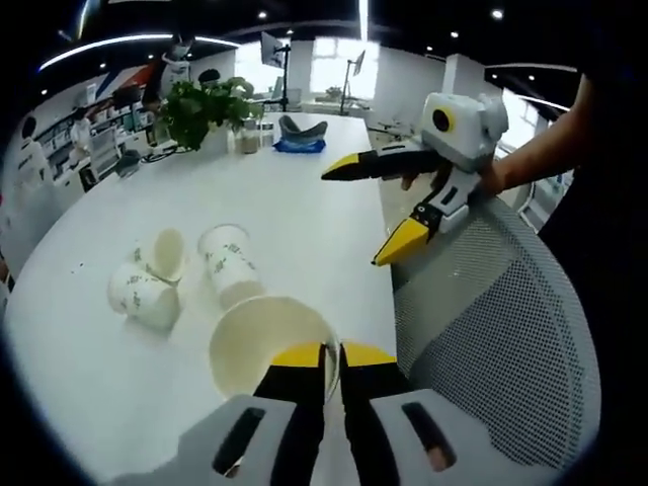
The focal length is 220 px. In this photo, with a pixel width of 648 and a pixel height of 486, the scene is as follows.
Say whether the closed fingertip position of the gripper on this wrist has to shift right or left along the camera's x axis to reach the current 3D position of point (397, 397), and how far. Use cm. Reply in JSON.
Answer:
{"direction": "right", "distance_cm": 2.4}

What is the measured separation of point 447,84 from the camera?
3247 millimetres

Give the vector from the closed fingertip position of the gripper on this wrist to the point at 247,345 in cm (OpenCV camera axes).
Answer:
(-4.7, 1.2, -1.1)

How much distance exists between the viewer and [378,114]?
13.883 feet

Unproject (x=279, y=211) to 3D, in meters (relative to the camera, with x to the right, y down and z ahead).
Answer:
(-0.094, -0.060, 0.399)

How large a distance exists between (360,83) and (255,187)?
4.96 meters

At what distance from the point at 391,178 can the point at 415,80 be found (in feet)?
17.30

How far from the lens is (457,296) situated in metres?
0.22

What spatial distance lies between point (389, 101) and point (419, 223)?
5166 mm

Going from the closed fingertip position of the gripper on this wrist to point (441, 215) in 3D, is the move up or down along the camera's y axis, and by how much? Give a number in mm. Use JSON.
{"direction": "up", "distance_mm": 73}

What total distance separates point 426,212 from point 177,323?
0.30 meters

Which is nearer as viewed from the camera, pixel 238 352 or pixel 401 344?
pixel 238 352

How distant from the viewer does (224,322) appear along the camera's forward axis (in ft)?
0.35

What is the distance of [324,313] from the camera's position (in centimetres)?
24.4

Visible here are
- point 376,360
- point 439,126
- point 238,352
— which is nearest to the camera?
point 376,360

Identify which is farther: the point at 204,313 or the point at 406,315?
the point at 406,315

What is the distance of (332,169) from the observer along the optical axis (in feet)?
0.78

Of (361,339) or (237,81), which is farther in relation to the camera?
(237,81)

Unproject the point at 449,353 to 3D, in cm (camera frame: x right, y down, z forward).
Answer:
(13.3, 12.3, 18.8)

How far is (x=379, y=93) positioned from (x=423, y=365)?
5252 mm

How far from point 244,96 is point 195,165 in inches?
10.96

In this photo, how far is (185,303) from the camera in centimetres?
22.5

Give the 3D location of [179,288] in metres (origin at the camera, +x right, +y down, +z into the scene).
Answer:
(-0.207, 0.063, 0.240)

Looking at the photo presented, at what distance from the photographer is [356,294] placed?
0.889ft

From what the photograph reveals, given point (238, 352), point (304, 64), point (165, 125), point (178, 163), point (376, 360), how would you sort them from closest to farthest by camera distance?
point (376, 360)
point (238, 352)
point (165, 125)
point (178, 163)
point (304, 64)

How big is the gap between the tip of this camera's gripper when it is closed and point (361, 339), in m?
0.12

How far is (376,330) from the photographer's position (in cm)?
23.2
